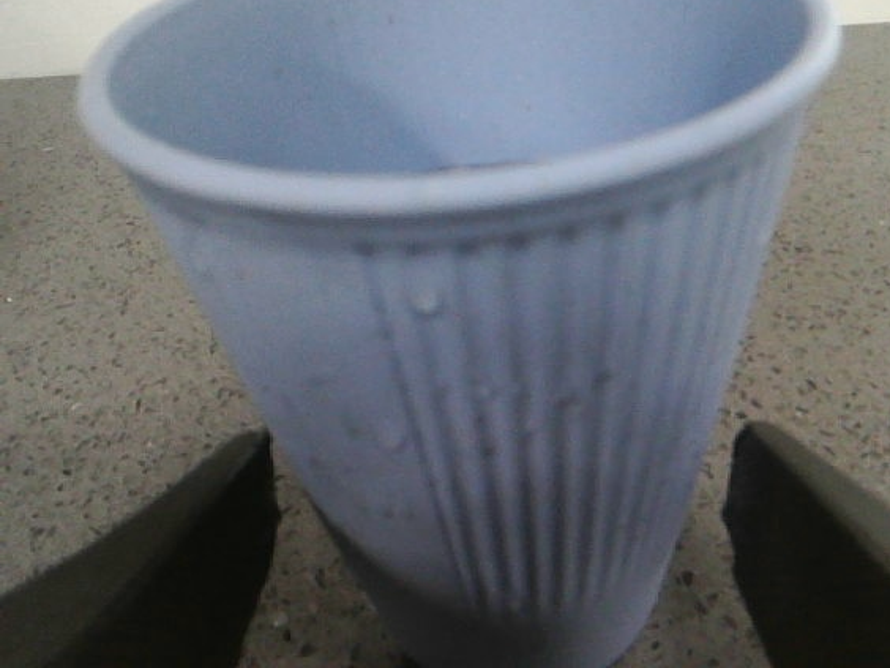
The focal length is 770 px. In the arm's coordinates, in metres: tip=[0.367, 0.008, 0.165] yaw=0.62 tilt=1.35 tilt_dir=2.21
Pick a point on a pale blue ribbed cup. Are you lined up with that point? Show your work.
Pale blue ribbed cup: at (493, 340)
Spot straight below the gripper: (540, 641)
Offset right in the picture ≈ 0.003 m
Offset up in the picture ≈ -0.025 m (as if seen from straight overhead; perspective puts the point's pixel above the landing spot)
Picture right, in the arm's axes = (cos(yaw), sin(yaw)) = (cos(0.62), sin(0.62)) = (0.814, 0.581)
Picture up, in the arm's axes = (-sin(yaw), cos(yaw)) = (-0.581, 0.814)
Move = offset right × picture right + offset up × picture up = 0.003 × (0.814, 0.581) + (-0.025) × (-0.581, 0.814) = (0.017, -0.019) m
Target = tip + move = (0.367, 0.008) + (0.017, -0.019) = (0.384, -0.011) m
Length of the move = √(0.017² + (-0.019)²) = 0.025 m
Lined up (within 0.02 m)? 0.025 ≥ 0.02, so no
